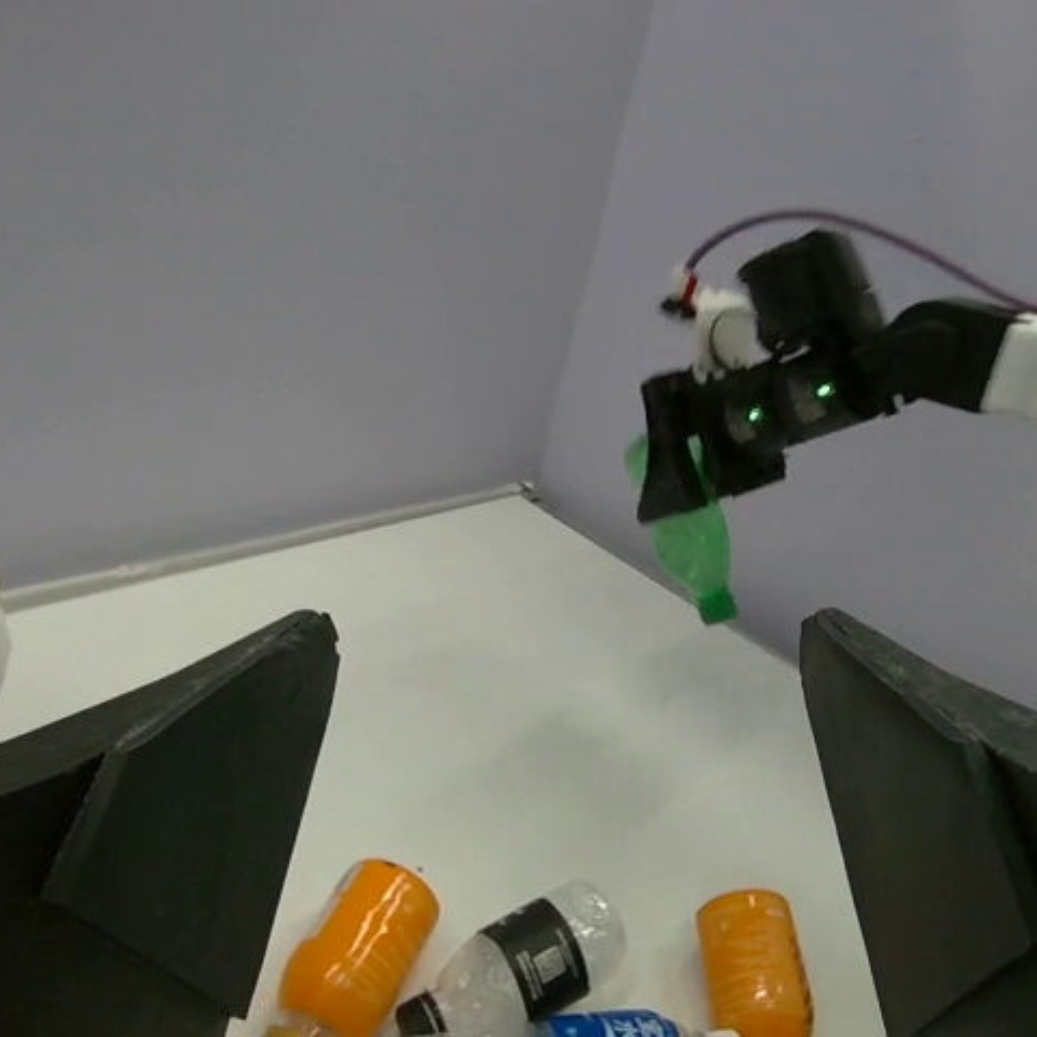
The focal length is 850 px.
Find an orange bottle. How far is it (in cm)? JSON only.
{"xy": [755, 971], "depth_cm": 50.0}
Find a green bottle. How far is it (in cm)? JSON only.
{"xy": [692, 541], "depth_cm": 63.0}
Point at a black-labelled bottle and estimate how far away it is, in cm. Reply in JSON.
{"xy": [558, 949], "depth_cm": 47.9}
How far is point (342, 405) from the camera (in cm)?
90.3
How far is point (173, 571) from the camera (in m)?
0.812
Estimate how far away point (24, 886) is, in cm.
7.1
